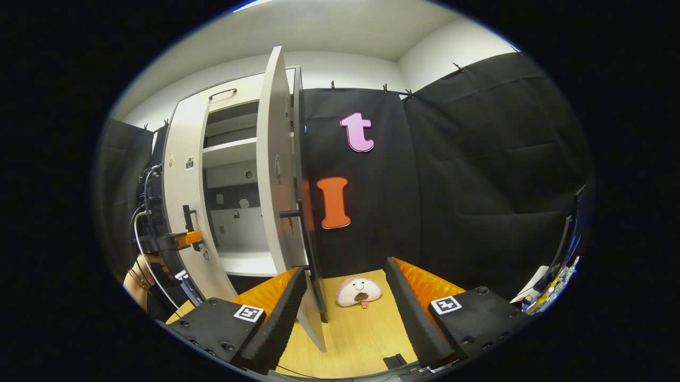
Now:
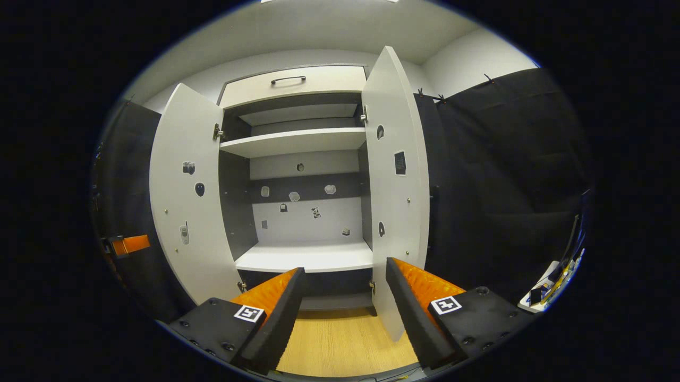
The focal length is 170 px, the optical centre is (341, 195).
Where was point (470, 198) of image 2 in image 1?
[441, 199]
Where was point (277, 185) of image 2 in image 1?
[229, 193]
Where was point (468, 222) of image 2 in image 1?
[440, 225]
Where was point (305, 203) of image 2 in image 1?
[254, 209]
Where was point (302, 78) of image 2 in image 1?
[233, 91]
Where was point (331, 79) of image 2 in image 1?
[259, 87]
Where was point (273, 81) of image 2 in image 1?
[210, 97]
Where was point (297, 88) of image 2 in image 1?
[228, 101]
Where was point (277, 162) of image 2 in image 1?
[228, 170]
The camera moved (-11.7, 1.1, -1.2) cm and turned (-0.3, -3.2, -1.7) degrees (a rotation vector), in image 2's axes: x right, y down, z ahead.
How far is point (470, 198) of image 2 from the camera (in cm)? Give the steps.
Same point in image 1: (441, 199)
Lens distortion: too large to triangulate
Depth by eye ~ 50.7 cm
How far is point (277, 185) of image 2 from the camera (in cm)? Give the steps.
Same point in image 1: (229, 193)
Lens distortion: too large to triangulate
Depth by eye ~ 43.1 cm
